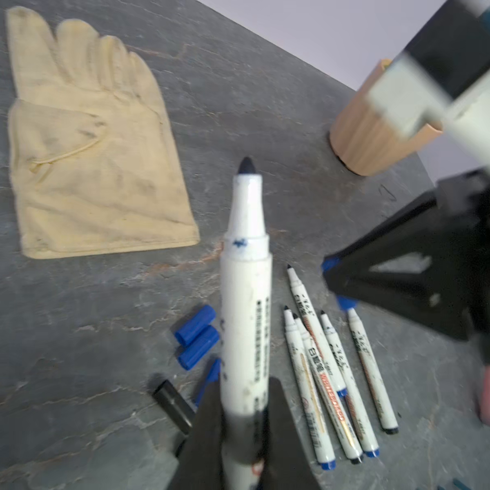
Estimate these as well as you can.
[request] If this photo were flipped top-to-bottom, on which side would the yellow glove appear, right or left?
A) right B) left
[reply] B)
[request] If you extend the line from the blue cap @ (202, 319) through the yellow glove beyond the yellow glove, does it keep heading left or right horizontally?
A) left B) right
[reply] A)
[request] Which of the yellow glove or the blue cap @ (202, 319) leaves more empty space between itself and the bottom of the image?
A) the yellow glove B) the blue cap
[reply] A)
